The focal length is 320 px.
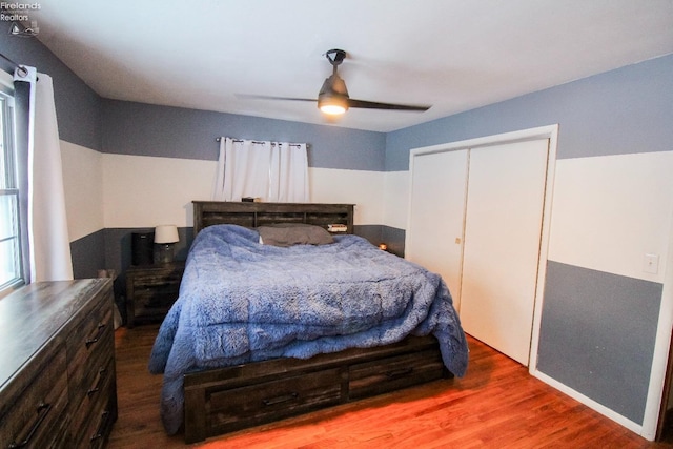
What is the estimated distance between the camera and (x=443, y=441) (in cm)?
192

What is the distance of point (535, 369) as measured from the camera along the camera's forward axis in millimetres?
2645

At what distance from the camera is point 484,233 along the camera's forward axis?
3.16 m

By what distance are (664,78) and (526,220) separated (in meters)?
1.22

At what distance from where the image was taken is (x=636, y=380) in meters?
2.04

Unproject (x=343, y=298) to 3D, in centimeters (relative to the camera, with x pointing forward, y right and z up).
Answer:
(208, 4, -48)

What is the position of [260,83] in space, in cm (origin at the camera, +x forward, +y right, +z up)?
(270, -64, 118)

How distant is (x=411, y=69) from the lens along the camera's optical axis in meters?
2.30

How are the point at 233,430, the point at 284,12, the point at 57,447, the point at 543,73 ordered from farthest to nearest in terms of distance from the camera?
the point at 543,73
the point at 233,430
the point at 284,12
the point at 57,447

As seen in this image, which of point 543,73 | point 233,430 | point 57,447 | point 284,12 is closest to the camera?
point 57,447

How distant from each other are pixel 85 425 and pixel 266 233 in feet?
7.28

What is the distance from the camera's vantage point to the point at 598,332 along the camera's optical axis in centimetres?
222

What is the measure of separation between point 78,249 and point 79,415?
6.03 ft

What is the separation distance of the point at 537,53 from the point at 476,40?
17.8 inches

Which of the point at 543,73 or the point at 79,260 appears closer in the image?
the point at 543,73

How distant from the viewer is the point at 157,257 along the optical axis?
348 centimetres

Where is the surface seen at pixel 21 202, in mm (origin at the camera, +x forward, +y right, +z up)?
(1783, -1743, 122)

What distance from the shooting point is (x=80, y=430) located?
1.34m

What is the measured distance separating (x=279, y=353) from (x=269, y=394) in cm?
26

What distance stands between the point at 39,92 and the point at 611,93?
355cm

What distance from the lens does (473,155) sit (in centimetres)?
327

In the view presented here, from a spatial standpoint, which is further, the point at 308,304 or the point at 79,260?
the point at 79,260

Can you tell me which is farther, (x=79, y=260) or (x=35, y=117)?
(x=79, y=260)
